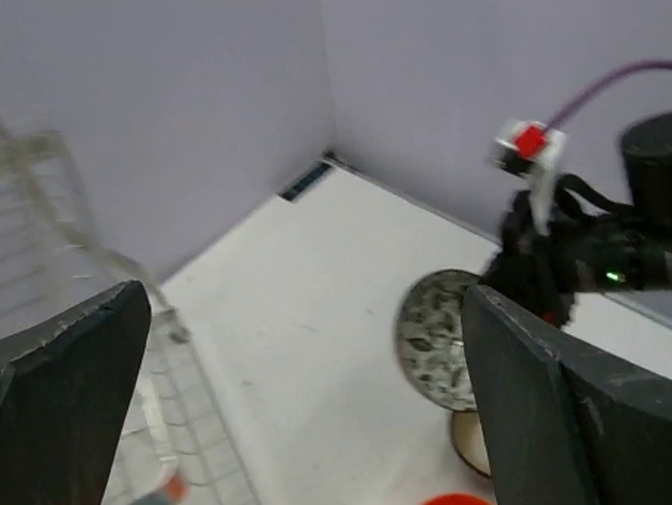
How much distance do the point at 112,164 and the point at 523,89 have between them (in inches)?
20.26

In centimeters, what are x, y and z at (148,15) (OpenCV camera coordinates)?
(-21.7, -27.4, 65.3)

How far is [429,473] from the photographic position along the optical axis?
64.4 cm

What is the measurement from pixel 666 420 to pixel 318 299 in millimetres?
752

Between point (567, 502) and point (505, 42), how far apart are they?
676mm

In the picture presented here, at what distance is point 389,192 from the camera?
3.075 feet

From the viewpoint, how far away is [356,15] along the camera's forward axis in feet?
2.598

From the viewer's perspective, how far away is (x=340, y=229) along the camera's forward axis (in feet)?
2.930

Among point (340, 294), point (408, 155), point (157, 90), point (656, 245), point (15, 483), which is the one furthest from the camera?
point (408, 155)

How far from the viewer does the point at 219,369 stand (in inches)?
29.50

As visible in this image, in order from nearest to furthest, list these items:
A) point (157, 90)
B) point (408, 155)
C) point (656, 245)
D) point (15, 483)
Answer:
point (15, 483) → point (656, 245) → point (157, 90) → point (408, 155)

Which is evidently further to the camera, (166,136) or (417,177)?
(417,177)

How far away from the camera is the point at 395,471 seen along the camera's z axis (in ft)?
2.127

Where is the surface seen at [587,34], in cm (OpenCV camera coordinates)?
(26.8, -23.2, 61.2)

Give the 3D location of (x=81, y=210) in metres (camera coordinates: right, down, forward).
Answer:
(-0.313, -0.052, 0.703)

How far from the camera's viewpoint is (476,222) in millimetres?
902

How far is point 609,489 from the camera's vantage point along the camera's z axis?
0.243ft

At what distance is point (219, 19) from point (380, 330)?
1.489 ft

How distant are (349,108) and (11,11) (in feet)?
1.669

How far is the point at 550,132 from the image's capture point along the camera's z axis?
402 millimetres

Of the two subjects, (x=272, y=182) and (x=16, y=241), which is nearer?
(x=16, y=241)

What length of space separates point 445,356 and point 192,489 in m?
0.341

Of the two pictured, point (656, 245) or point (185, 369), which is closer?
point (656, 245)
